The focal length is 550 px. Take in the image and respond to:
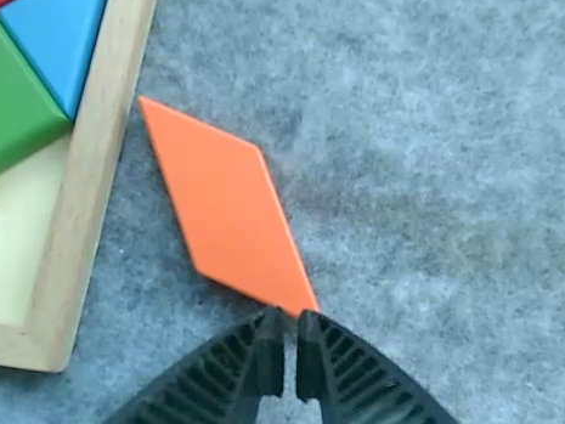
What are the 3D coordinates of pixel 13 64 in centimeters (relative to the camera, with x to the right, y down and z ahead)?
(-6.8, -3.7, 14.5)

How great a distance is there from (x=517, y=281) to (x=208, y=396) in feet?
0.30

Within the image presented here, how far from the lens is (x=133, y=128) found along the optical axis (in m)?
0.15

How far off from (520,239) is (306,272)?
0.06 meters

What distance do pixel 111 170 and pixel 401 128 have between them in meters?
0.08

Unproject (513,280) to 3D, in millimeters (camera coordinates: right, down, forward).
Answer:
(63, 18, 145)

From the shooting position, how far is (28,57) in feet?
0.48

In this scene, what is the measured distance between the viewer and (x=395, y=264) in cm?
14.5

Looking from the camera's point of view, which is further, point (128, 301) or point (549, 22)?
point (549, 22)

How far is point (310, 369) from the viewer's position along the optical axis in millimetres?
110

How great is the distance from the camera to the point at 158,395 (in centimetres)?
9.4

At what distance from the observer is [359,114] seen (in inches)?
6.03

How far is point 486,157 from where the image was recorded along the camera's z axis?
0.498 ft

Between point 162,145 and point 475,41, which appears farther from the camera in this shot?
point 475,41

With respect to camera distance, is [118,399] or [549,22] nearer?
[118,399]

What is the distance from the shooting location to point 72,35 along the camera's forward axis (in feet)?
0.48

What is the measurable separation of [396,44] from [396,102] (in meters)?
0.02

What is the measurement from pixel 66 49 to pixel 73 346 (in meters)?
0.08

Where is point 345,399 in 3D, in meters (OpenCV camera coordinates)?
(0.011, 0.032, 0.094)

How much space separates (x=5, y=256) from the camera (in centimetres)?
14.1

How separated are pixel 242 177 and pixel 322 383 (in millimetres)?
56
